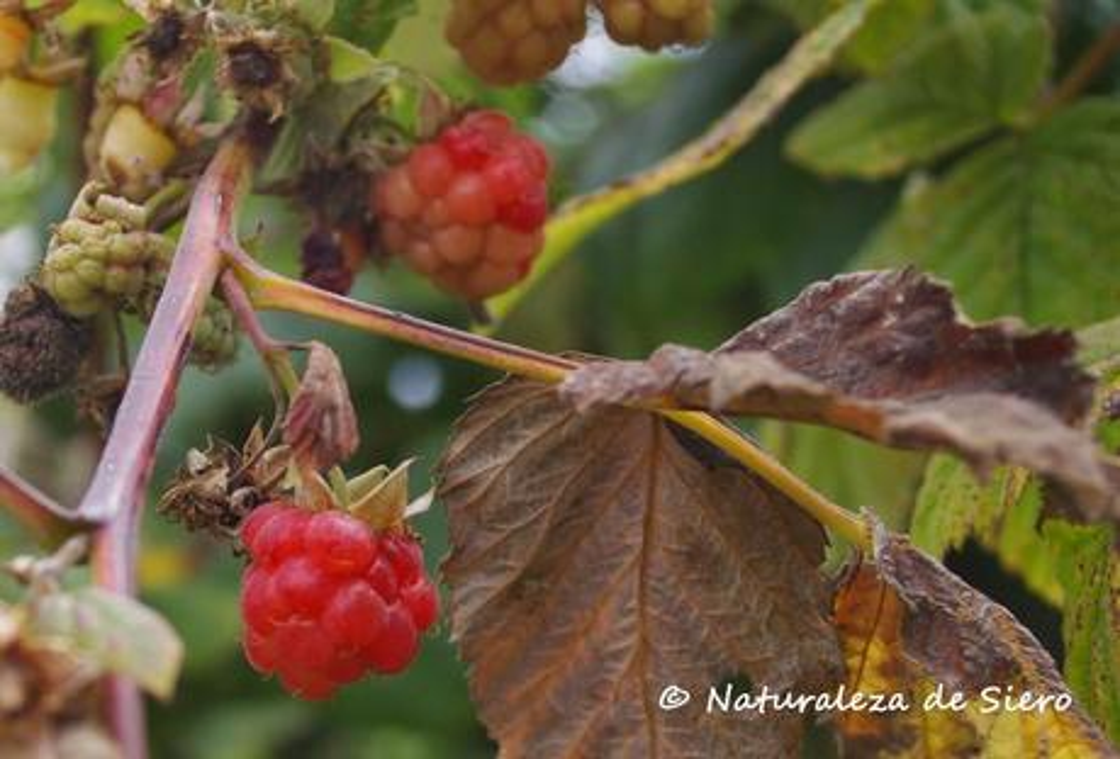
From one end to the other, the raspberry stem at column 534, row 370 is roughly 5.6 centimetres.
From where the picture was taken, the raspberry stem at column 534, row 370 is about 26.4 centimetres away.
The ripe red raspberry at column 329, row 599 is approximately 1.5 centimetres in width.
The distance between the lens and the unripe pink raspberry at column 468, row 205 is 30.4 centimetres.
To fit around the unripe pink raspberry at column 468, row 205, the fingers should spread 1.6 centimetres.
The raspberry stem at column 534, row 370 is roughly 0.2 centimetres across.
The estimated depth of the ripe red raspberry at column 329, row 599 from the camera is 25.9 centimetres.
